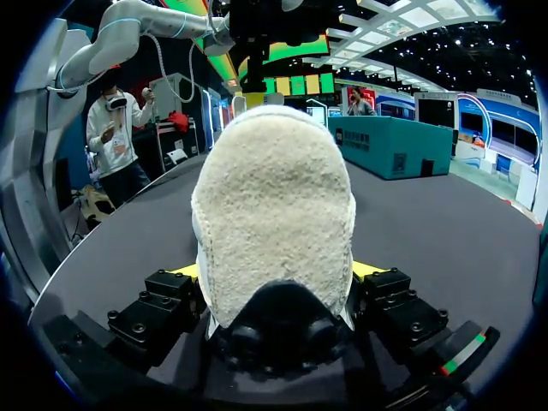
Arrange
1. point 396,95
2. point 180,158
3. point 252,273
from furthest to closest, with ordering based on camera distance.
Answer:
point 396,95 → point 180,158 → point 252,273

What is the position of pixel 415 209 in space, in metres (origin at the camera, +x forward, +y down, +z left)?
(0.223, 0.018, -0.219)

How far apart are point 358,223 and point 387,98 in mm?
6865

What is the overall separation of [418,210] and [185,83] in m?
5.58

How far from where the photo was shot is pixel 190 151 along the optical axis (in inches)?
91.20

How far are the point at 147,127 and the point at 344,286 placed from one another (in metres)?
2.25

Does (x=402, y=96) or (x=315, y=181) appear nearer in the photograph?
(x=315, y=181)

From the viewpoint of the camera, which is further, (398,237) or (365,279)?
(398,237)

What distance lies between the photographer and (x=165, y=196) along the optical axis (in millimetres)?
351

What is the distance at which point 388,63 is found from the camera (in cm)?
436.3

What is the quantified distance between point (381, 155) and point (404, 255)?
0.28 metres

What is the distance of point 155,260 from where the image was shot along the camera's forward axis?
6.42 inches

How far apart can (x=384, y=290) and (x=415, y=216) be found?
0.697 feet

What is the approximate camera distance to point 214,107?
5.43m

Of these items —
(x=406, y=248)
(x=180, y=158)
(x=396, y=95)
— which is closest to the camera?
(x=406, y=248)

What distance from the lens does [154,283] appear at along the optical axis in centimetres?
6.3

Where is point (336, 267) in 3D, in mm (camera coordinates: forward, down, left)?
(63, 27, -23)

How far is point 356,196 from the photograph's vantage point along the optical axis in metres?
0.28

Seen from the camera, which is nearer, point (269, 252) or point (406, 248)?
point (269, 252)

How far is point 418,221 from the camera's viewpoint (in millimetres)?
193

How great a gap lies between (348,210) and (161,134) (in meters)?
2.16

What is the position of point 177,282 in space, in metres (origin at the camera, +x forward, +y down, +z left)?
(0.067, 0.039, 0.045)

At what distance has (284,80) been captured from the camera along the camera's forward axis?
560.2cm
